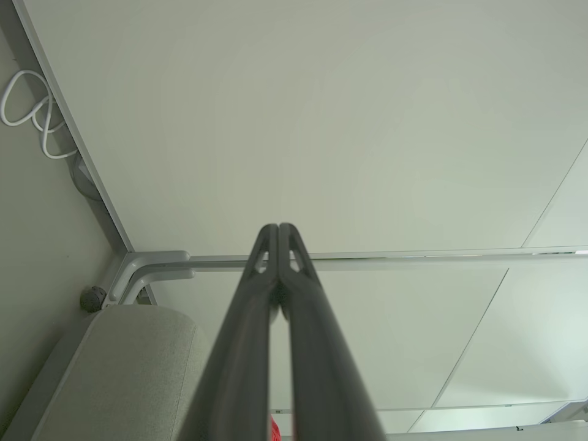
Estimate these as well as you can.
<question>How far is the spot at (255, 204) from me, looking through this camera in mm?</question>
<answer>765 mm.</answer>
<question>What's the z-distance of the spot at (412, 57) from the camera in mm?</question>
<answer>571 mm.</answer>
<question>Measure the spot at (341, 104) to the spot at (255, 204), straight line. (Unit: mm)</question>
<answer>318 mm.</answer>
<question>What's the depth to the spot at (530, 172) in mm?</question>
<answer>733 mm.</answer>
